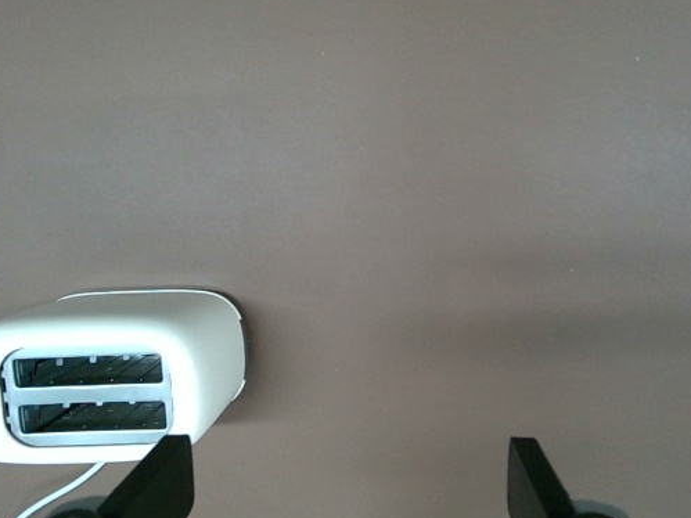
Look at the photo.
The depth at the white toaster at pixel x=103, y=371 is 19.5 inches.
From where the picture was taken, pixel x=316, y=503 is about 24.9 inches away.
The picture puts pixel x=514, y=46 at a depth of 22.7 inches.
The distance from the camera to pixel x=413, y=202 is 23.5 inches.
The segment joining pixel x=582, y=47 and the white toaster at pixel x=103, y=371 has a length of 23.1 inches.
The distance from the camera to pixel x=607, y=286 is 23.3 inches.
